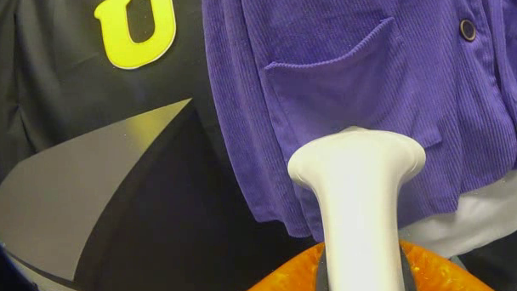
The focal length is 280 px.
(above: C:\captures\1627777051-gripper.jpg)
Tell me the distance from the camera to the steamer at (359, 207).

12.4 centimetres

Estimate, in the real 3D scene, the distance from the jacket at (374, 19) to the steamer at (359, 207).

18.7 centimetres

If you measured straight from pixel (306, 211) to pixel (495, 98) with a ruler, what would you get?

23.4 centimetres

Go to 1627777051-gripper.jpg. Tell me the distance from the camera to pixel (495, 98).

18.4 centimetres

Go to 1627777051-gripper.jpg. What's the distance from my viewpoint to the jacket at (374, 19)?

20.4 centimetres

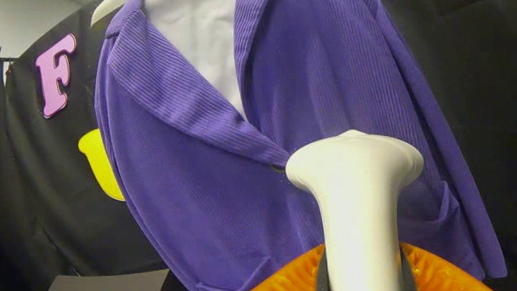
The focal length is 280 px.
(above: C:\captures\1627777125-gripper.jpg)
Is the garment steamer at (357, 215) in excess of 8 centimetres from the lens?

yes

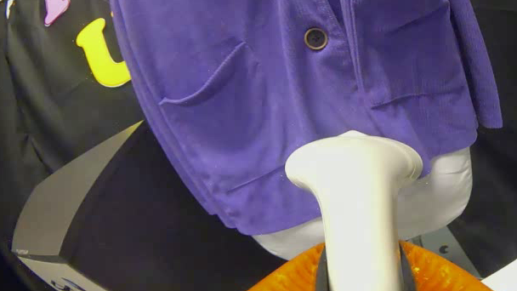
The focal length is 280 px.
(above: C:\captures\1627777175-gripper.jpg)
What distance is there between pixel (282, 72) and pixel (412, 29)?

13.6 centimetres

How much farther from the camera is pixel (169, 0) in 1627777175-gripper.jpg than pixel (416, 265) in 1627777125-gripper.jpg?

15.4 centimetres

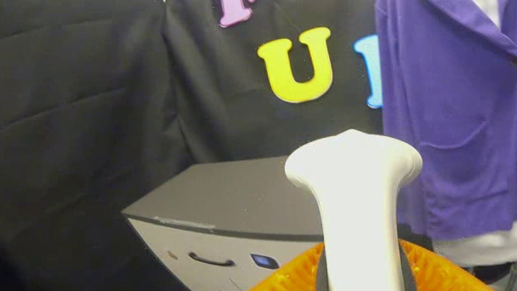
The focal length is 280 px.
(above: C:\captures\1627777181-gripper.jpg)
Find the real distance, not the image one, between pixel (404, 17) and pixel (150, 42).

115.4 centimetres

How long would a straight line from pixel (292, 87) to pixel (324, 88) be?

13.9 centimetres

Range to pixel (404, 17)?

35.4 centimetres

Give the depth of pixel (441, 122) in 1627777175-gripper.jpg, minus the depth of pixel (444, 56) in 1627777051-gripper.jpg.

6.7 centimetres

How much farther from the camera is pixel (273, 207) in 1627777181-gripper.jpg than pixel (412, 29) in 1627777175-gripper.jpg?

23.4 centimetres

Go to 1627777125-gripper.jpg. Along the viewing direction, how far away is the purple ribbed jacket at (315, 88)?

24.3 centimetres

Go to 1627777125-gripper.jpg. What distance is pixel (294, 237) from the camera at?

25.8 centimetres

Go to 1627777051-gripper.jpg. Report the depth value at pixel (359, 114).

24.1 centimetres

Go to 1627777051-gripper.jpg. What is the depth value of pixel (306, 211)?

28.7 centimetres

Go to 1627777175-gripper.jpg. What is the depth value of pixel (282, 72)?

26.0 centimetres

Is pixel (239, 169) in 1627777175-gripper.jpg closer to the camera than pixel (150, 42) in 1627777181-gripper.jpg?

yes

